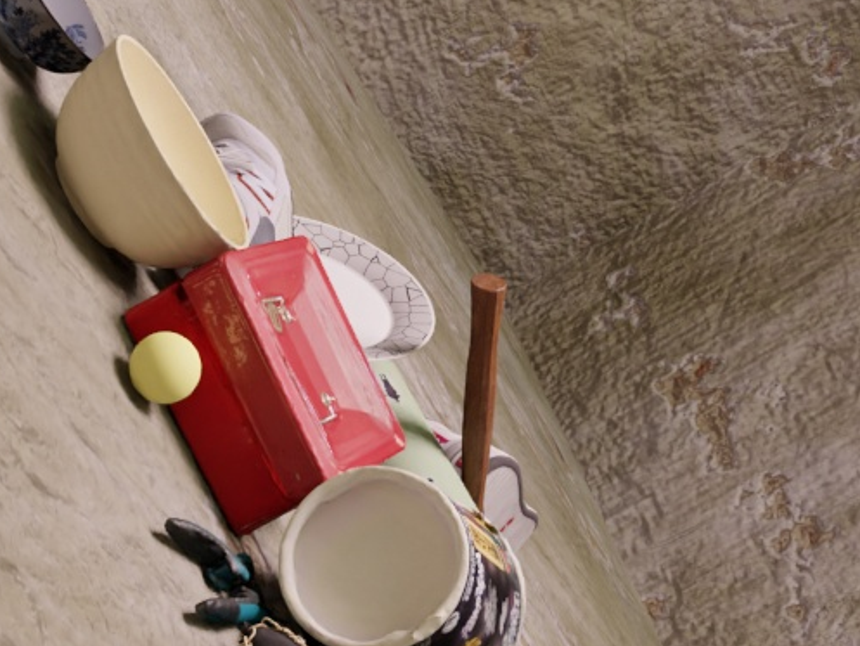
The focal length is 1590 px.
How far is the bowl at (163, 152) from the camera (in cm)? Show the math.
Opposite edges: (96, 57), (199, 265)
True size ≈ 14.2 cm
Size in the image = √((199 − 96)² + (265 − 57)²) = 232 px
Depth = focal length × true size ÷ size in the image = 1590 × 14.2 ÷ 232 = 97.3 cm
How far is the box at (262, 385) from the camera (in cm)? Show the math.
Opposite edges: (207, 261), (323, 481)
True size ≈ 15.2 cm
Size in the image = √((323 − 207)² + (481 − 261)²) = 249 px
Depth = focal length × true size ÷ size in the image = 1590 × 15.2 ÷ 249 = 97.1 cm
